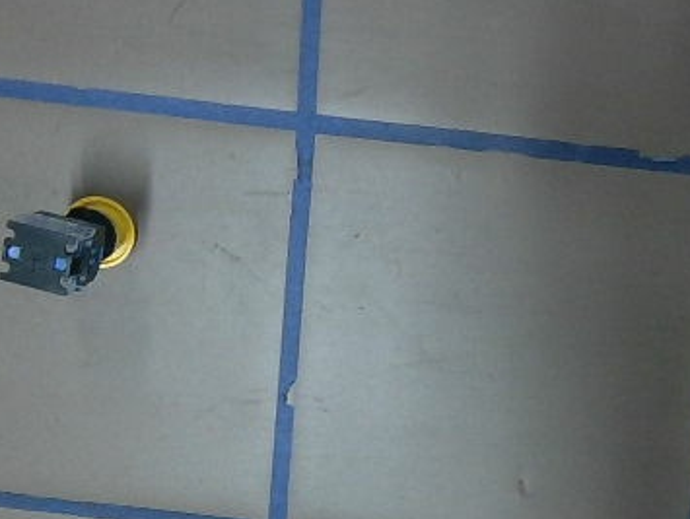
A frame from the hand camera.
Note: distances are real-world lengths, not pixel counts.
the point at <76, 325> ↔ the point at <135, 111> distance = 119 millimeters.
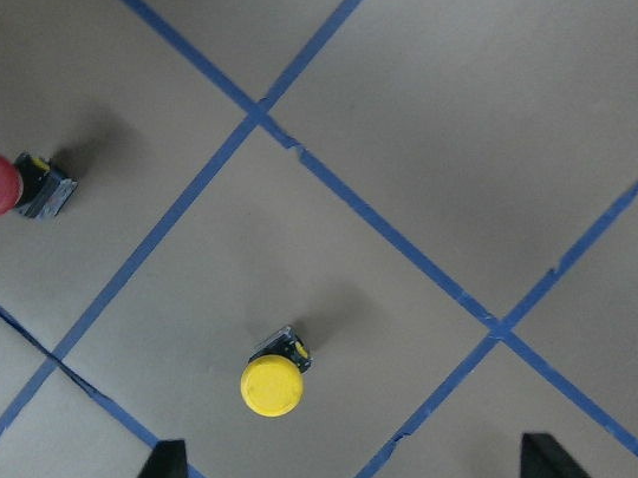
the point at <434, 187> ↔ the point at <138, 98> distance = 224 millimeters.
